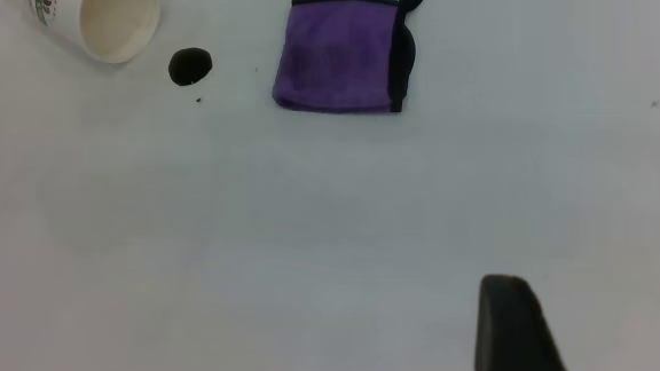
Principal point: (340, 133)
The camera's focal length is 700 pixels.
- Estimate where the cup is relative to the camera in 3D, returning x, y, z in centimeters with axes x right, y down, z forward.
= (-20.4, -11.0, 58.8)
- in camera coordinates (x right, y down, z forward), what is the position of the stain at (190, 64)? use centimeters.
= (-13.2, -6.0, 61.2)
